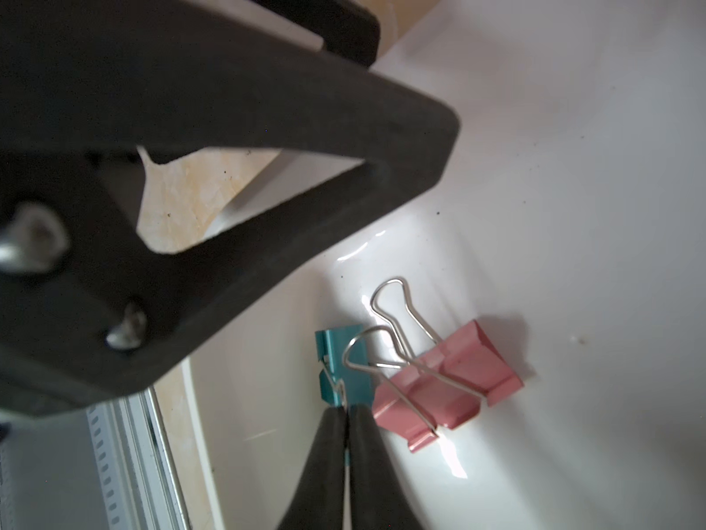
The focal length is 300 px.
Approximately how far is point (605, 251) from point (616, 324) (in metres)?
0.022

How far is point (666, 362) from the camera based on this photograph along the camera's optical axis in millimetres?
92

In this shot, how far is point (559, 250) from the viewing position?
10.5 cm

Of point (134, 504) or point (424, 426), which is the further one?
point (134, 504)

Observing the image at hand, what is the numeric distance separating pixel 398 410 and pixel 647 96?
13.0 centimetres

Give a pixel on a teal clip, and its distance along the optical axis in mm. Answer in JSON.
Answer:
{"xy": [331, 353], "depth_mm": 138}

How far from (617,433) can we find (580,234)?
0.199 feet

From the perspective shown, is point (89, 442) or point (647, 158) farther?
point (89, 442)

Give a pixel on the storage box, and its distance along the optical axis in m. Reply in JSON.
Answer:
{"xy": [605, 221], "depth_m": 0.098}

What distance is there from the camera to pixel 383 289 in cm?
13.9

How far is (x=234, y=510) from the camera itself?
0.334 feet

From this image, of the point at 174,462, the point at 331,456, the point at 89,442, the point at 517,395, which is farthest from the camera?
the point at 89,442

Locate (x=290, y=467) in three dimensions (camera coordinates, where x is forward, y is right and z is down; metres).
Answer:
(0.122, -0.026, 0.077)

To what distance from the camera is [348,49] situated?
0.276 ft

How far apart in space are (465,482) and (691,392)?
0.078m

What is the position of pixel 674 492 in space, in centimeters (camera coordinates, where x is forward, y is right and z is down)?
(9.3, 9.6, 6.3)

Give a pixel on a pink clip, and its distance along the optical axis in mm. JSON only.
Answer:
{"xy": [458, 376], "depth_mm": 114}

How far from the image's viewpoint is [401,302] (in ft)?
0.442

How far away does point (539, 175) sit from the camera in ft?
0.349

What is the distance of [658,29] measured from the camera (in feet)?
0.301
